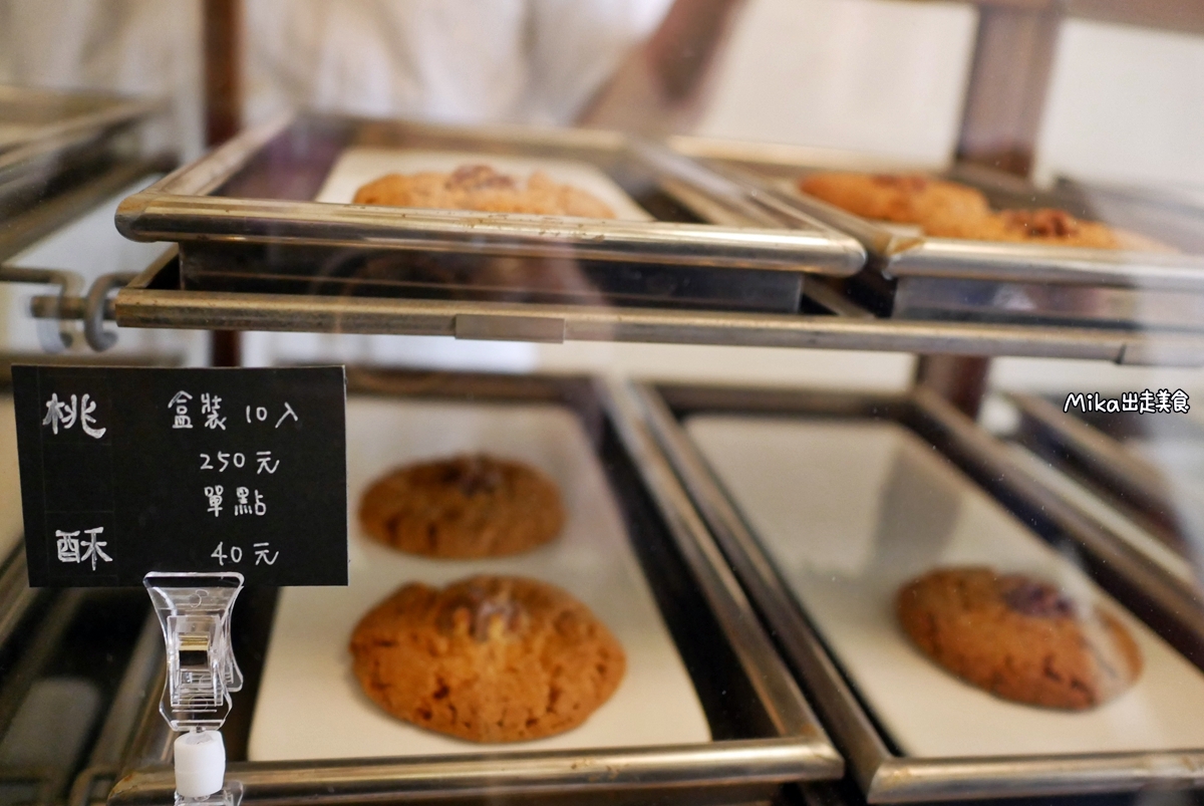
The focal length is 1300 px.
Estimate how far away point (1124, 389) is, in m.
0.39
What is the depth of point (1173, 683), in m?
0.43
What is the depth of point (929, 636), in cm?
45.1
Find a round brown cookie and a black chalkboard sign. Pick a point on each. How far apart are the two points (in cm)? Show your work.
Round brown cookie: pixel (488, 657), depth: about 41.5 cm
Black chalkboard sign: pixel (183, 473), depth: about 32.2 cm
Offset in the image plane: about 9.3 cm
Depth offset = 41.5 - 32.2 = 9.3 cm
Distance = sqrt(offset in the image plane^2 + depth offset^2) = sqrt(9.3^2 + 9.3^2) = 13.2 cm
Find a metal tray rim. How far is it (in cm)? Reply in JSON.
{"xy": [423, 230], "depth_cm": 34.2}
